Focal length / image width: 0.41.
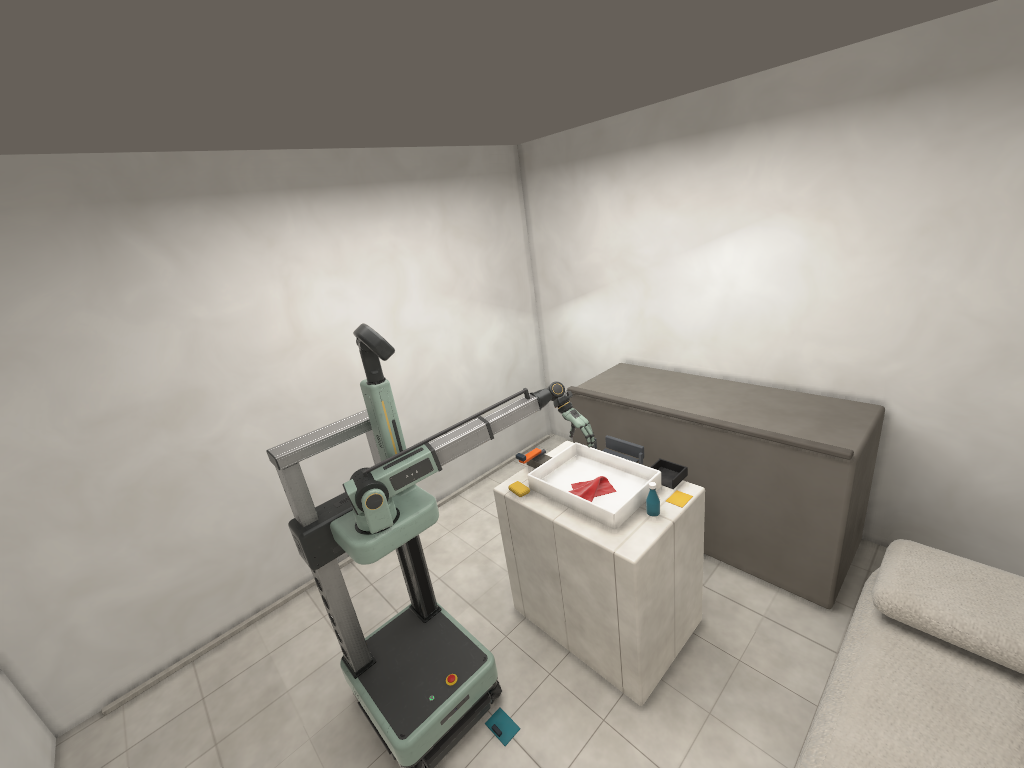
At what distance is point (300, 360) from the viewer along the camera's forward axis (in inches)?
99.60

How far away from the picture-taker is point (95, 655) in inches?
83.59

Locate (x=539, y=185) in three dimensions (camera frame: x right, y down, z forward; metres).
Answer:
(0.205, -1.481, 3.302)

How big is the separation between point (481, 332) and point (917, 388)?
8.396ft

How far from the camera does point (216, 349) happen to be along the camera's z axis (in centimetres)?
224.2

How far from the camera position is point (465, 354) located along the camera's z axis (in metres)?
3.336

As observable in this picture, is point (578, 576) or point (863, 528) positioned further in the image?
point (863, 528)

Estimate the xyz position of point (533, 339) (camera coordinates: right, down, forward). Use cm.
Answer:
(18.5, -38.3, 381.3)

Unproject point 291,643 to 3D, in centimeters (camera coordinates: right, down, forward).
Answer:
(-119.1, 140.2, 239.0)

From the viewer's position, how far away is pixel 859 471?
1.947m

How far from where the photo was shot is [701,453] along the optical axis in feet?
7.694

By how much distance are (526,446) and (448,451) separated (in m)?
2.398

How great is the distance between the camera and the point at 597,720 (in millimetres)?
1830

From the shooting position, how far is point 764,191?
2.282m

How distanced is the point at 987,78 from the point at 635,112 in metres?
1.495

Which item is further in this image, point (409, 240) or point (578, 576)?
point (409, 240)

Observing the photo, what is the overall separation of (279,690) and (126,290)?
2.000 meters

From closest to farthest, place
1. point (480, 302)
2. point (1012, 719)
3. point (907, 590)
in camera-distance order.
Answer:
point (1012, 719) < point (907, 590) < point (480, 302)

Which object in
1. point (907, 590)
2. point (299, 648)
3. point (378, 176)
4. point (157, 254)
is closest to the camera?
point (907, 590)

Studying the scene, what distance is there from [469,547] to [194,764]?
157.5 centimetres

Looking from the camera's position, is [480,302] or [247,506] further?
[480,302]

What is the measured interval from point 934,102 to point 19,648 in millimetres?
4465

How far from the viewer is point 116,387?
2.005m
